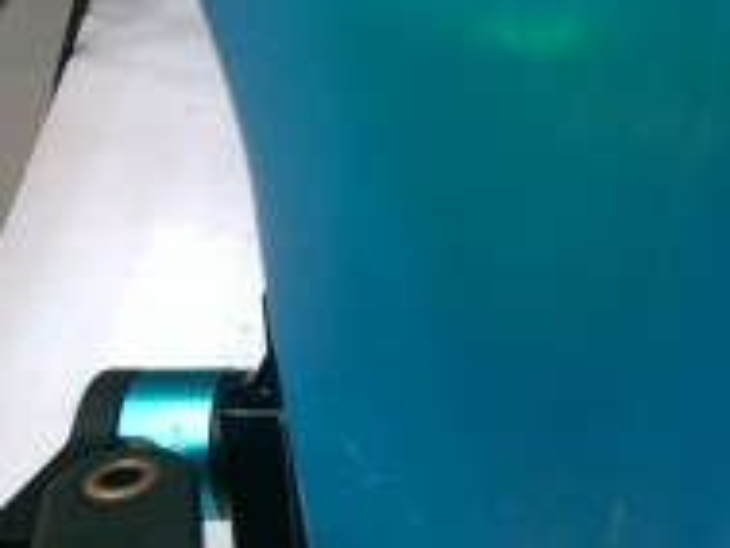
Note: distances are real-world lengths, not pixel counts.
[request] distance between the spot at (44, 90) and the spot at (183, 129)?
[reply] 134.2 centimetres
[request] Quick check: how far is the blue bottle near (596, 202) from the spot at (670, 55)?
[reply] 0.9 centimetres
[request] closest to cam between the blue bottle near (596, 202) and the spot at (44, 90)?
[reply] the blue bottle near (596, 202)
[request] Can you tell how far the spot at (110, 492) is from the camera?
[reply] 7.1 centimetres
